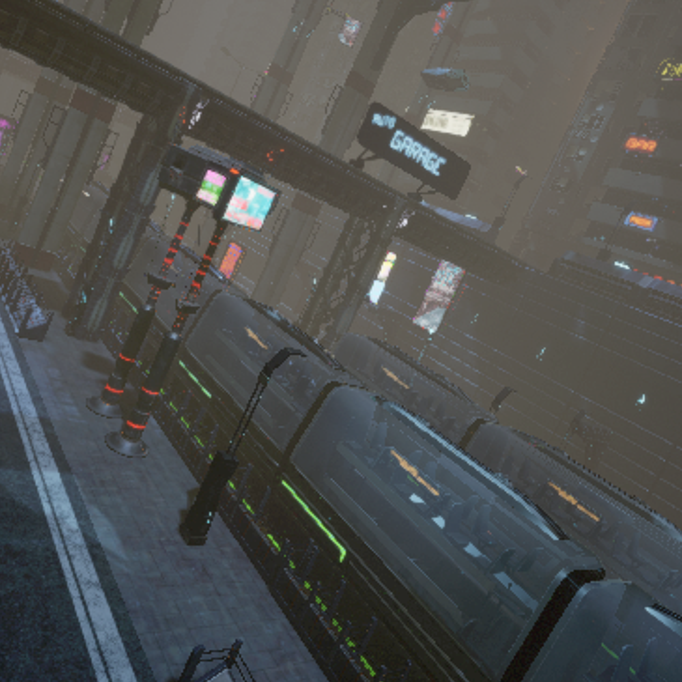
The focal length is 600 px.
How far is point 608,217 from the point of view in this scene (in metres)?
48.3

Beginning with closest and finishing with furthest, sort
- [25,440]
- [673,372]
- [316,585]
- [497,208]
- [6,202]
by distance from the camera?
[316,585]
[25,440]
[673,372]
[6,202]
[497,208]

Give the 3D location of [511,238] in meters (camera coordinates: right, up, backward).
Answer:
(20.05, 12.69, -71.71)

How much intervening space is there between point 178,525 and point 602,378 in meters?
28.7

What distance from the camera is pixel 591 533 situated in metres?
19.1

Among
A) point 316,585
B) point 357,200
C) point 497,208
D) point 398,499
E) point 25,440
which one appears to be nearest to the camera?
point 316,585

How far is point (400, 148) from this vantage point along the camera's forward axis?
2808 cm

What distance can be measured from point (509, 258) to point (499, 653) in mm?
28853

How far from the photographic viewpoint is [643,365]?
35.3 m

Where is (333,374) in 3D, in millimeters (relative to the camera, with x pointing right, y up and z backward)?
(-450, -1407, -28590)

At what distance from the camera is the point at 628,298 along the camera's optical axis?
3689 centimetres

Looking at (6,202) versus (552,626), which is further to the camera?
(6,202)

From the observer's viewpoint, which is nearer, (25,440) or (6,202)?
(25,440)

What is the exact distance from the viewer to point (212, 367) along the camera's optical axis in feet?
78.9

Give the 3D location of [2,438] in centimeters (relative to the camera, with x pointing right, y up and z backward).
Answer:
(-936, -259, -1630)

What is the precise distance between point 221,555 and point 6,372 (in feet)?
33.0

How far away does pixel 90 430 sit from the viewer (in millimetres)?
18904

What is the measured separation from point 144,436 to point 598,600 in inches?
551

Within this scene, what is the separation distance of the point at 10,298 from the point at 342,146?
956 inches

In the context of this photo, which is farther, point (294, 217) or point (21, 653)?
point (294, 217)

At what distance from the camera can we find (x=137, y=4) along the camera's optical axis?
96.6ft

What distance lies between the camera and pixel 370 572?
50.8 feet

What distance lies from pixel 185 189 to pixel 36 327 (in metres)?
9.38
